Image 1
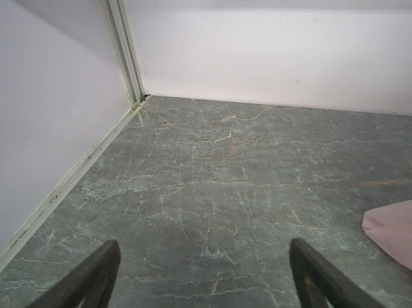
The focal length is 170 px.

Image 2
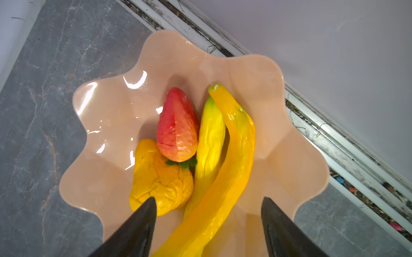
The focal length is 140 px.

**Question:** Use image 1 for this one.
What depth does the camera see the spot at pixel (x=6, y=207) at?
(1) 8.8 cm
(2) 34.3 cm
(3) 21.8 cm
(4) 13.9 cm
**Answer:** 3

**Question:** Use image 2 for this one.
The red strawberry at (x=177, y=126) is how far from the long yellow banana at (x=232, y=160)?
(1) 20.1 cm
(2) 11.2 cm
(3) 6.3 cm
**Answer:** 3

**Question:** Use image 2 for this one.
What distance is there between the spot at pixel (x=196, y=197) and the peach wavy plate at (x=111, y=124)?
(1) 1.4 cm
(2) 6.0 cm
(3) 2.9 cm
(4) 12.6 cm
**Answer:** 4

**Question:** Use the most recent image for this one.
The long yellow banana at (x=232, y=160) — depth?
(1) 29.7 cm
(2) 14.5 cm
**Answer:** 2

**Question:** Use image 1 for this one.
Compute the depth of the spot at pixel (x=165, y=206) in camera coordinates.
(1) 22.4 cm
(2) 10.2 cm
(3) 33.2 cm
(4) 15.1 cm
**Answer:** 1

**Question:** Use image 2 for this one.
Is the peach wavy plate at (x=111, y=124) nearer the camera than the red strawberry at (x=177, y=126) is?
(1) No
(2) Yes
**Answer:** 1

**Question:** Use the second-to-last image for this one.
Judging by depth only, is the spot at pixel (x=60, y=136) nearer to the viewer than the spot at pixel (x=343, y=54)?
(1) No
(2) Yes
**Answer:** 2

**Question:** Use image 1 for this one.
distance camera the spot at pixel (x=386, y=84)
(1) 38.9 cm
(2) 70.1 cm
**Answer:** 1

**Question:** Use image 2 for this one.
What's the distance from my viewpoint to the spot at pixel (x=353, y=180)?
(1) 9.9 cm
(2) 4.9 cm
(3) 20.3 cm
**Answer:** 3

